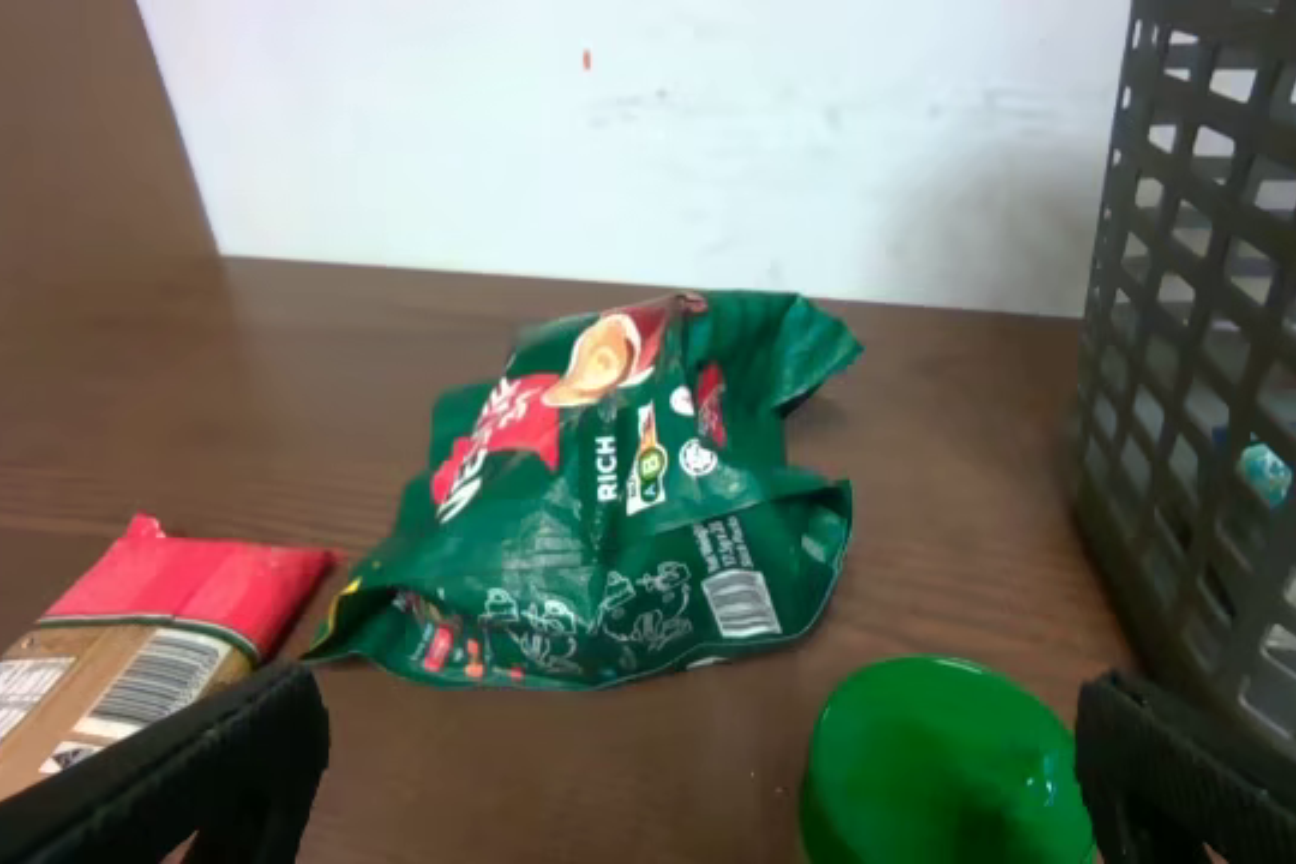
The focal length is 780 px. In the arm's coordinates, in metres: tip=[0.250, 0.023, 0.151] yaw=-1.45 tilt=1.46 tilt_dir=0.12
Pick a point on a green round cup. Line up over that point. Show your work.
Green round cup: pixel (942, 783)
Spot straight below the gripper: below the image
Gap right in the image ≈ 0.058 m
Gap up in the image ≈ 0.046 m
Image right, in the arm's axes = (cos(yaw), sin(yaw)) = (cos(-1.45), sin(-1.45)) = (0.121, -0.993)
Image up, in the arm's axes = (-sin(yaw), cos(yaw)) = (0.993, 0.121)
Move = gap right * image right + gap up * image up = 0.058 * (0.121, -0.993) + 0.046 * (0.993, 0.121) = (0.053, -0.052) m
Goal = tip + move = (0.250, 0.023) + (0.053, -0.052) = (0.303, -0.029) m
Distance to move = sqrt(0.053^2 + (-0.052)^2) = 0.074 m
Lined up to begin with (within 0.02 m)? 0.074 >= 0.02, so no
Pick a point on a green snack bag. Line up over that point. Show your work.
Green snack bag: pixel (610, 550)
Spot straight below the gripper: below the image
Gap right in the image ≈ -0.030 m
Gap up in the image ≈ 0.146 m
Image right, in the arm's axes = (cos(yaw), sin(yaw)) = (cos(-1.45), sin(-1.45)) = (0.121, -0.993)
Image up, in the arm's axes = (-sin(yaw), cos(yaw)) = (0.993, 0.121)
Move = gap right * image right + gap up * image up = -0.030 * (0.121, -0.993) + 0.146 * (0.993, 0.121) = (0.141, 0.047) m
Goal = tip + move = (0.250, 0.023) + (0.141, 0.047) = (0.391, 0.070) m
Distance to move = sqrt(0.141^2 + 0.047^2) = 0.149 m
Lined up to begin with (within 0.02 m)? 0.149 >= 0.02, so no
